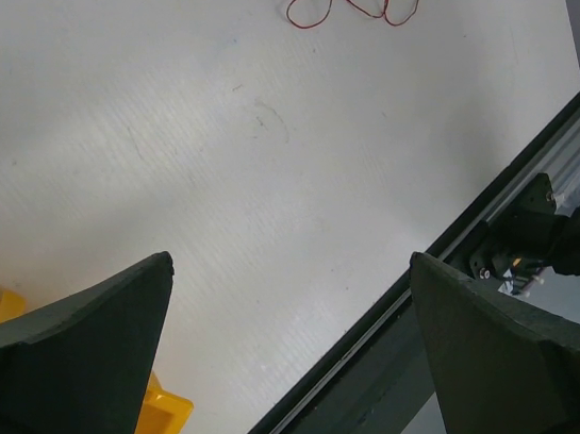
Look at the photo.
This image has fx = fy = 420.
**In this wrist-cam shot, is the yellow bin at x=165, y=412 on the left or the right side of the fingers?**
left

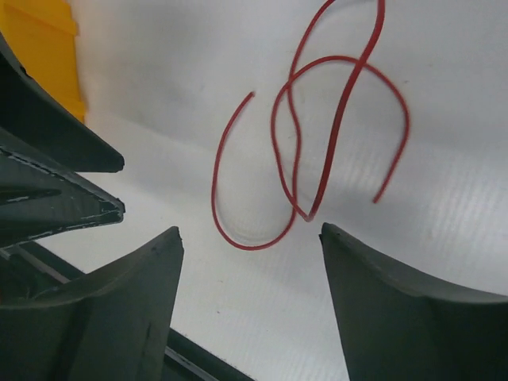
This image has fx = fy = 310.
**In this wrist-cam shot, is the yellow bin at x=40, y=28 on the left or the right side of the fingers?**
left

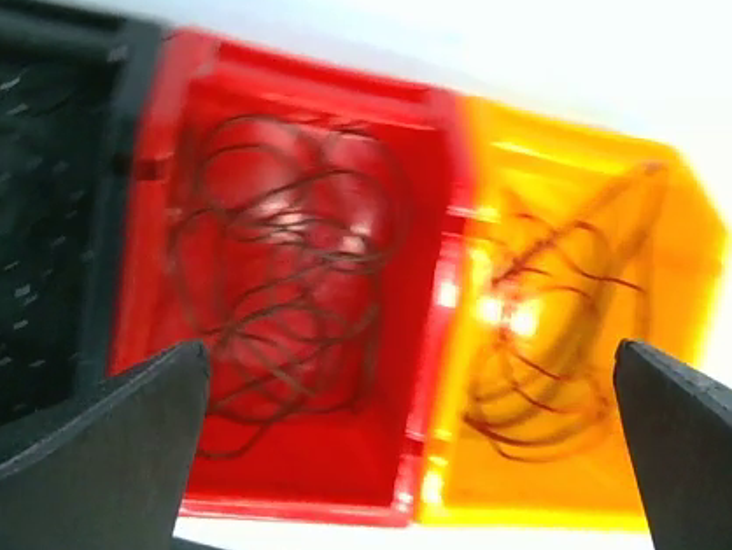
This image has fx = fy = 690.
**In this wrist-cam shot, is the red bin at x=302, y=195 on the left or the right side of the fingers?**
left

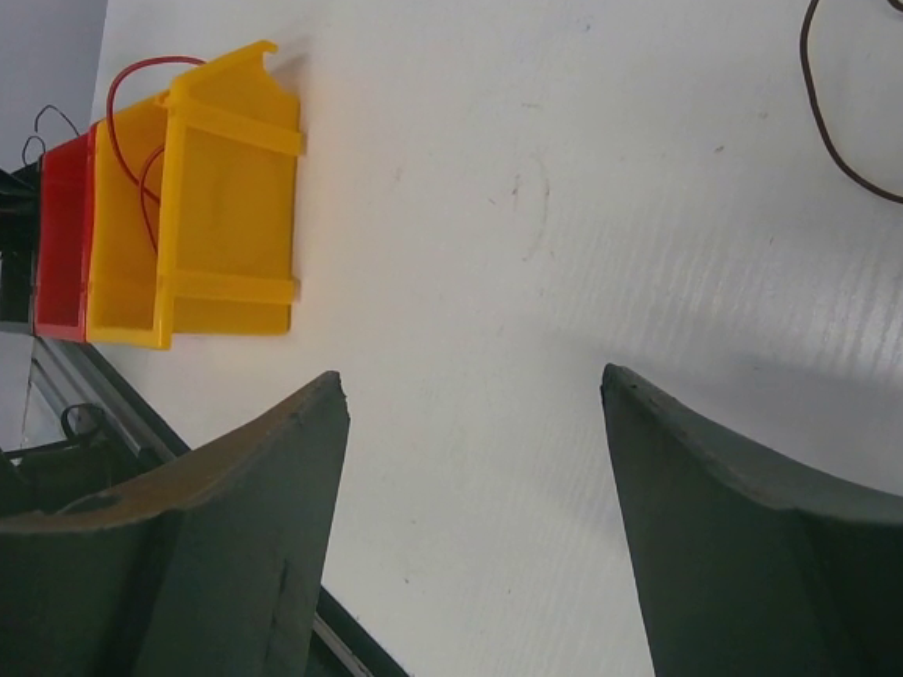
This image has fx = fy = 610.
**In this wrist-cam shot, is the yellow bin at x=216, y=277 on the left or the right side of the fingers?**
left

